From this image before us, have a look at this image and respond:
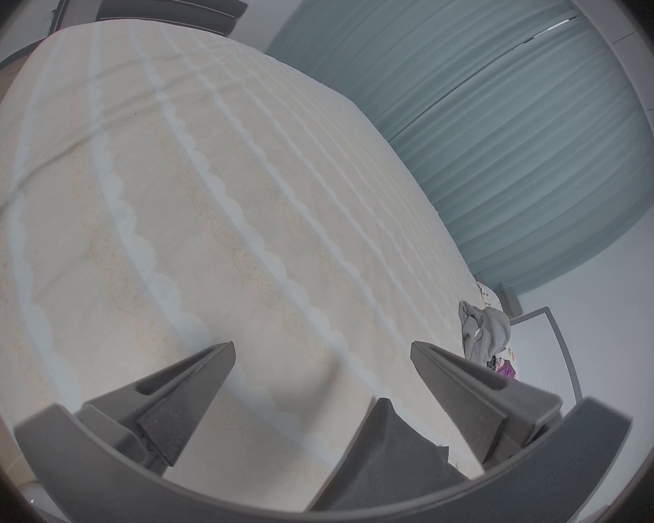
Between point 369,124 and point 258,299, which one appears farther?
point 369,124

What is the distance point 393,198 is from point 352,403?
0.455 metres

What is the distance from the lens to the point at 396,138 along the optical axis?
1.239 metres

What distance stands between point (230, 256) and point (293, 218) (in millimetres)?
81

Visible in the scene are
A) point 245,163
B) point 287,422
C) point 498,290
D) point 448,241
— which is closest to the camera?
point 287,422

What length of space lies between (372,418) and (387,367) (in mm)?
64

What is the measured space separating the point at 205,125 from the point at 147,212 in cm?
12.6

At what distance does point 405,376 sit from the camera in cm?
20.5

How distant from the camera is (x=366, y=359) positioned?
0.175 metres

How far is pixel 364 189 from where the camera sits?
0.352m

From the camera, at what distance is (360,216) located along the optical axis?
287mm

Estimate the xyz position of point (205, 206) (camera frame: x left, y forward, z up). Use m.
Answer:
(0.093, 0.128, 0.042)

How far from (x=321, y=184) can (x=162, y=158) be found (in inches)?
7.52

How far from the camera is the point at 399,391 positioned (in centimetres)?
18.7

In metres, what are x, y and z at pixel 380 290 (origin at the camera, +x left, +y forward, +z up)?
(-0.068, 0.240, -0.037)

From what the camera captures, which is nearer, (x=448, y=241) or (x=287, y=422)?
(x=287, y=422)

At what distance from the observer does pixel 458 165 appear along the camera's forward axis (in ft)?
3.695

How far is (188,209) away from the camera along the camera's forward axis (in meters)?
0.117

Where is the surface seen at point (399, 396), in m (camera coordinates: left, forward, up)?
(-0.081, 0.184, -0.152)

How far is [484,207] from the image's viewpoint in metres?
1.154

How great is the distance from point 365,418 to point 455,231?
1.594 metres

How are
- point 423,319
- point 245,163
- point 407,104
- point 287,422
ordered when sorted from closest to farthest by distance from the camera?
point 287,422 < point 245,163 < point 423,319 < point 407,104

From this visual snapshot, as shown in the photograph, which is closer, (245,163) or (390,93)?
(245,163)
